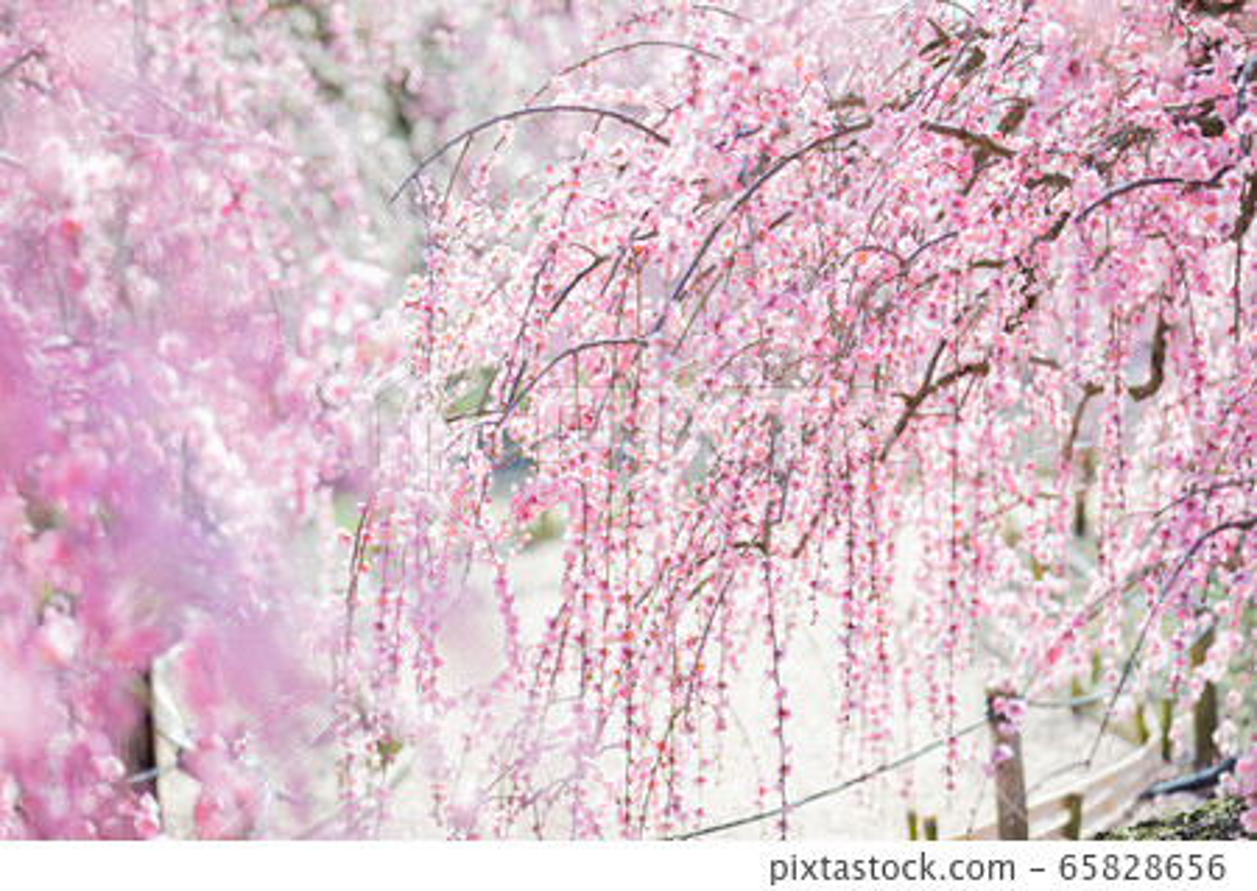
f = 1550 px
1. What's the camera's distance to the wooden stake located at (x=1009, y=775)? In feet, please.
Somewhere near 15.4ft.
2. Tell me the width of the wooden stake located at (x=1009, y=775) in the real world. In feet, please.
0.3ft wide.
